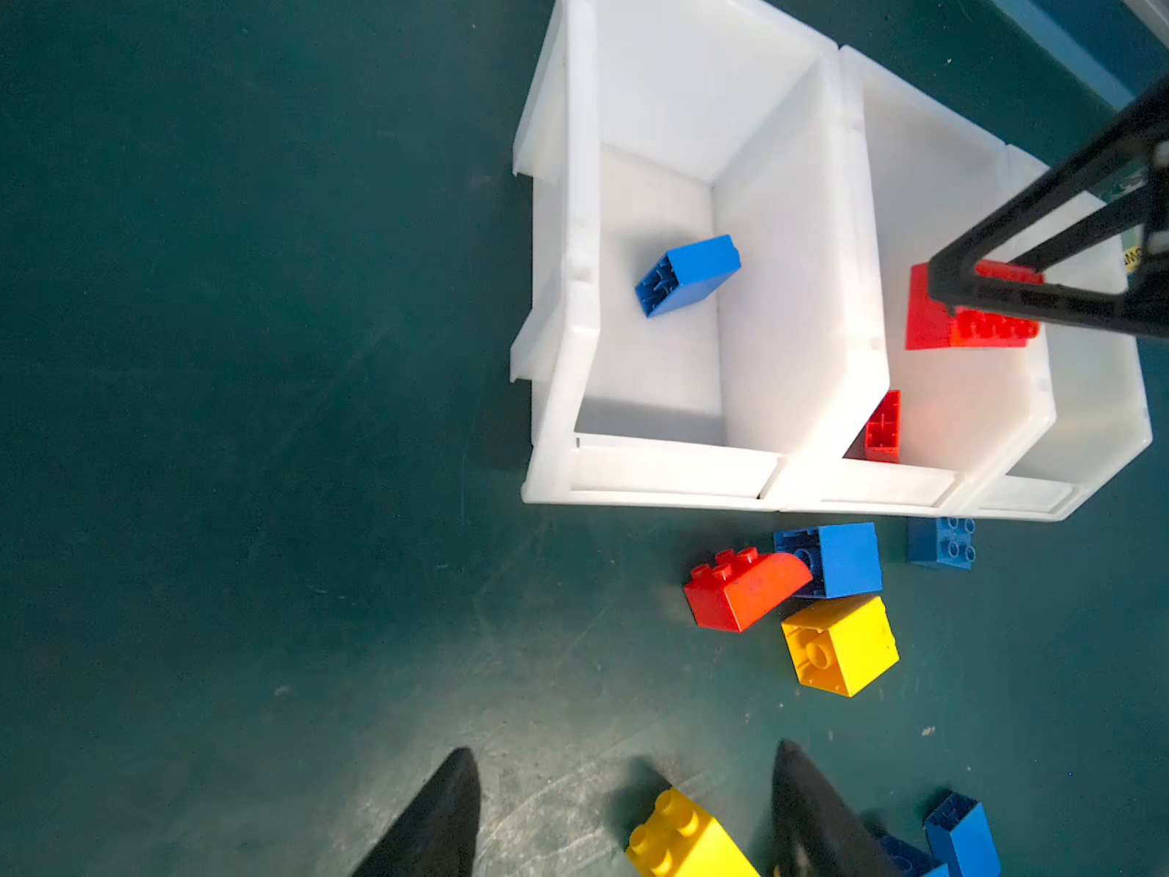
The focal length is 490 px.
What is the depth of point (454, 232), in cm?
20.3
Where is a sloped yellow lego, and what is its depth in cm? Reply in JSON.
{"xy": [679, 845], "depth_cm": 18.7}
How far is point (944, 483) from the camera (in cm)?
25.5
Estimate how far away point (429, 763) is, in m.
0.17
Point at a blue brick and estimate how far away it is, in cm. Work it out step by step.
Position in the image: (693, 269)
Opposite edges: (636, 293), (739, 256)
Apparent size = √((739 - 636)² + (293 - 256)²) = 109 px
True size ≈ 4.9 cm
Distance = focal length × true size / apparent size = 490 × 4.9 / 109 = 22.0 cm
